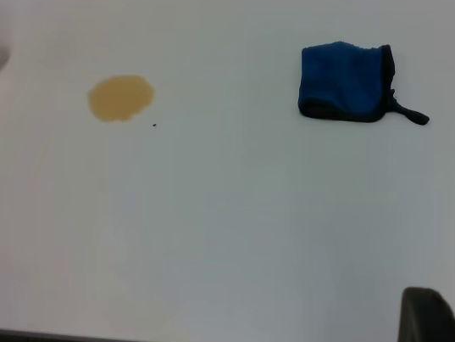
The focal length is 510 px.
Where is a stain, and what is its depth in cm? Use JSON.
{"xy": [121, 98], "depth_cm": 61.9}
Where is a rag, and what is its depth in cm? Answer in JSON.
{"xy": [347, 80], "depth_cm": 61.4}
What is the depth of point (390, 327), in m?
0.478
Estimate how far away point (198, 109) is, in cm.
61.0
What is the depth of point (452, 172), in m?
0.564
